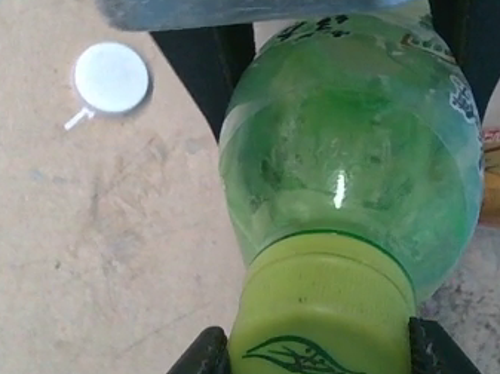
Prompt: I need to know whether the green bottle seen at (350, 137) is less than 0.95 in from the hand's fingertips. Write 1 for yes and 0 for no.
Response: 0

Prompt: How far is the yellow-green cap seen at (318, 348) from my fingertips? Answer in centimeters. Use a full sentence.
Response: The distance from the fingertips to the yellow-green cap seen at (318, 348) is 1.2 cm.

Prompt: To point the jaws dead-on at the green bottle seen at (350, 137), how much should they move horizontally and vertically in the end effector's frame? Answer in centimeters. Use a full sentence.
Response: It's 0.5 cm to the right and 2.7 cm up in the gripper's frame.

